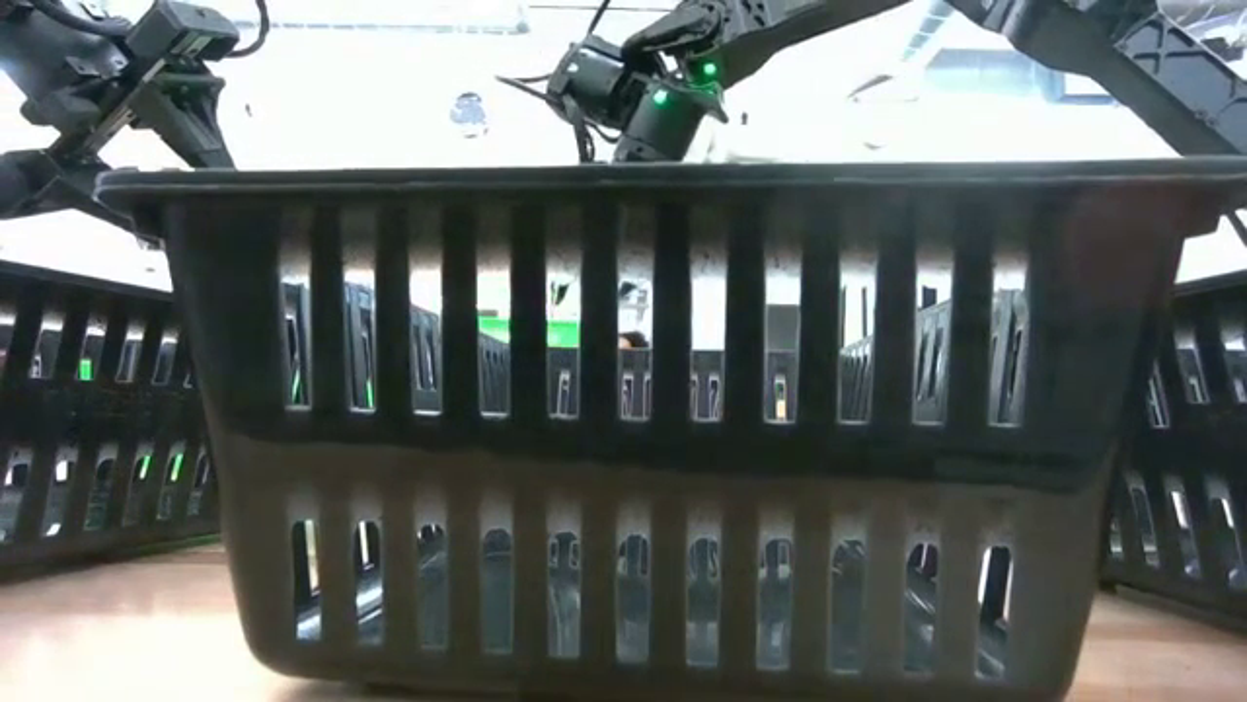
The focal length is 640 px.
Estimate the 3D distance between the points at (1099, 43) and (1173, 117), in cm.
6.8
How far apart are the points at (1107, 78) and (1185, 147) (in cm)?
6.8
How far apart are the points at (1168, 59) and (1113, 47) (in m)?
0.031
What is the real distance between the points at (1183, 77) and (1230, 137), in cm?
4.7
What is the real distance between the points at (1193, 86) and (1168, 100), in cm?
1.3
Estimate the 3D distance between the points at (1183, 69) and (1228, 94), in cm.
2.9
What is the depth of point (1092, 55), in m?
0.433
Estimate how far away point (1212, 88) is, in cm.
39.5
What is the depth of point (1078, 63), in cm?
44.9
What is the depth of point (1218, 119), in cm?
39.2
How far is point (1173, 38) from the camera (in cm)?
40.5
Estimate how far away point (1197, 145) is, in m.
0.413
